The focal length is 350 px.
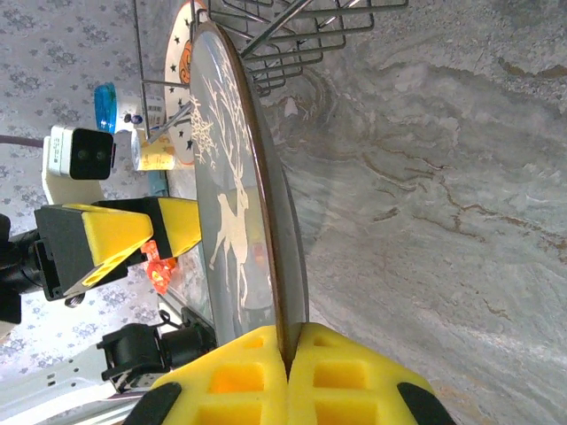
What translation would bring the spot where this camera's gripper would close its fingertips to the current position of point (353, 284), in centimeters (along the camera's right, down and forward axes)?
(5.4, 2.3, 18.7)

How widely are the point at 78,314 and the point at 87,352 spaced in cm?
31.9

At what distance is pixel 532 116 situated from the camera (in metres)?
0.17

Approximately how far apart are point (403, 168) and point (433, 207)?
0.03 meters

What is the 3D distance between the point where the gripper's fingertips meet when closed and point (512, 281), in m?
0.15

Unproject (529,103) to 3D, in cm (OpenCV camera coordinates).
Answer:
(12.0, -5.4, 16.8)

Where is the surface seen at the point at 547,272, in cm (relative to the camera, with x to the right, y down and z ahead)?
(12.9, 2.9, 16.7)

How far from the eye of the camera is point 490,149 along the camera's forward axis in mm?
185

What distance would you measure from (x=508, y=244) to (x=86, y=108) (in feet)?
2.65

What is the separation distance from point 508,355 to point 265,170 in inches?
7.37

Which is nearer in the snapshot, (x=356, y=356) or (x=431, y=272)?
(x=356, y=356)

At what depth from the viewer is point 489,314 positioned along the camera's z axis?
0.19 meters

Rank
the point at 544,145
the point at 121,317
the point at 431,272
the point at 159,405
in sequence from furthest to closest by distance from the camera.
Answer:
the point at 121,317, the point at 431,272, the point at 544,145, the point at 159,405

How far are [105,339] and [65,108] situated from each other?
1.616ft

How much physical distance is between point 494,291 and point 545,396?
54 millimetres

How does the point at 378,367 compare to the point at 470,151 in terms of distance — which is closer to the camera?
the point at 378,367

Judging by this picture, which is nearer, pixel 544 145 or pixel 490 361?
pixel 544 145

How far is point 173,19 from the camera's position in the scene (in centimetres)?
59.4

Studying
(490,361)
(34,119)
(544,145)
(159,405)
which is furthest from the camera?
(34,119)

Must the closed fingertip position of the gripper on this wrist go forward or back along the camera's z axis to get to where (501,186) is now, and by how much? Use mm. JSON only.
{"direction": "forward", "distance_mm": 88}

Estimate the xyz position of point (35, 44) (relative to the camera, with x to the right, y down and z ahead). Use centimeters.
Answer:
(-49.2, -33.3, 67.8)

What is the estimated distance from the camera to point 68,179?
0.908ft

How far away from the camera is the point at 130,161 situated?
0.78 meters

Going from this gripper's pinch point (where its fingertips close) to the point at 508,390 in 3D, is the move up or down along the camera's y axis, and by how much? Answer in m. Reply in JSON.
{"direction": "down", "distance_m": 0.062}

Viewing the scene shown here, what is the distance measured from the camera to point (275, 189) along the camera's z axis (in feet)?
0.25

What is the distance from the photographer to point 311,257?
0.32m

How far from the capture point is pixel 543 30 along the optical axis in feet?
0.53
